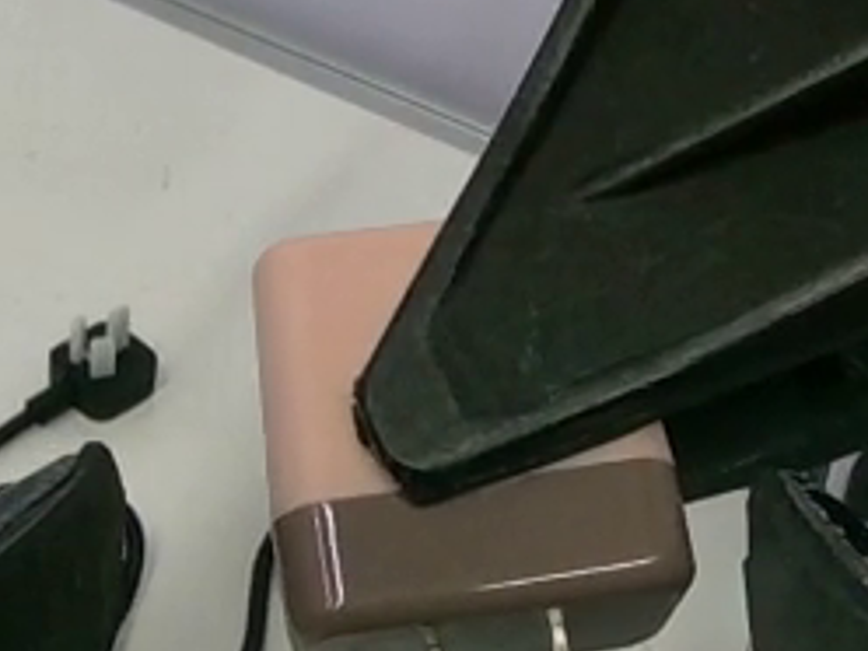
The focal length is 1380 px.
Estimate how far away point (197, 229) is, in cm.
64.9
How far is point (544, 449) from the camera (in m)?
0.13
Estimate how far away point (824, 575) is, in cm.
11.5
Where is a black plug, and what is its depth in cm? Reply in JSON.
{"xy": [106, 365], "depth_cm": 54.0}
